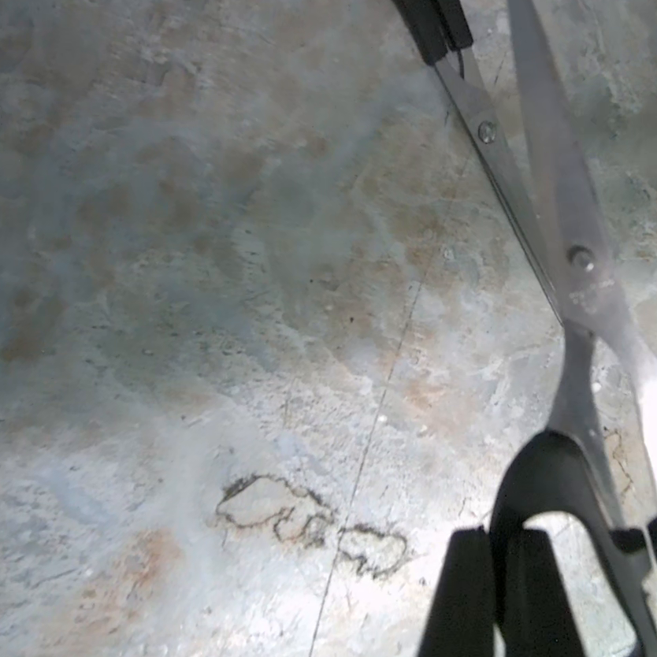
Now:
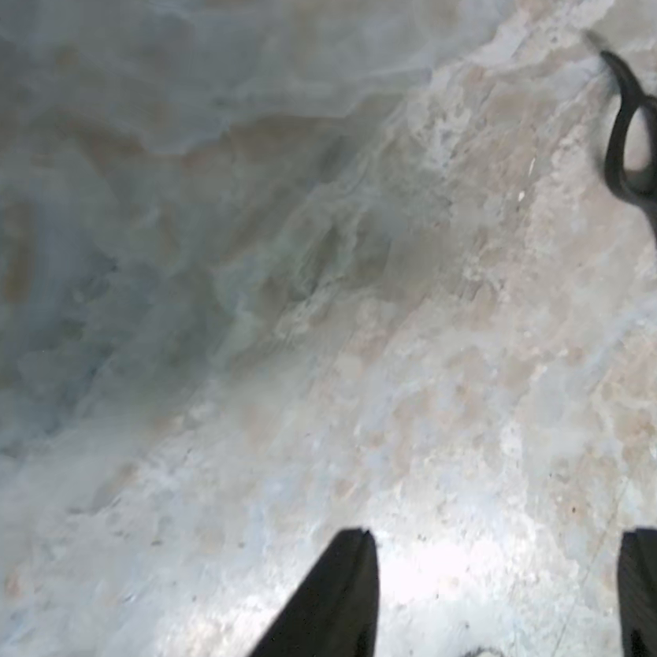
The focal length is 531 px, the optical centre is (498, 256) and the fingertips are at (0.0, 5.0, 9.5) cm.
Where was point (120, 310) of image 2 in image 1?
out of view
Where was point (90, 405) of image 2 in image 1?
out of view
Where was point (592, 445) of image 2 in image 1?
[363, 247]
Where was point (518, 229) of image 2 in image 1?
[208, 4]
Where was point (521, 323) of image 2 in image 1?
[234, 111]
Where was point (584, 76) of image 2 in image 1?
out of view
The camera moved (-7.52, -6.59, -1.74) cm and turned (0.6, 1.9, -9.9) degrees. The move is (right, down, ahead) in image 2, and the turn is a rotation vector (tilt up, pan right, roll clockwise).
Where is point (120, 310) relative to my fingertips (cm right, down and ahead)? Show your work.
Same point in image 1: out of view, so can't triangulate
Depth ≈ 11.5 cm
Right of the camera = (x − centre x) × depth ÷ focal length = (120 − 498) × 11.5 ÷ 531 = -8.2 cm
Down from the camera = (y − centre y) × depth ÷ focal length = (310 − 256) × 11.5 ÷ 531 = 1.2 cm
From the fingertips = (right, down, depth) − fingertips = (-8.2, 1.2, 11.5) − (0.0, 5.0, 9.5) = (-8.2, -3.8, 2.0) cm
Between the fingers? no
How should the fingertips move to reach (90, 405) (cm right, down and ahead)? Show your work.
Same point in image 1: out of view, so can't triangulate
Depth ≈ 11.4 cm
Right of the camera ≈ -8.8 cm
Down from the camera ≈ 3.0 cm
From the fingertips = (right, down, depth) − fingertips = (-8.8, 3.0, 11.4) − (0.0, 5.0, 9.5) = (-8.8, -2.0, 1.9) cm
Between the fingers? no
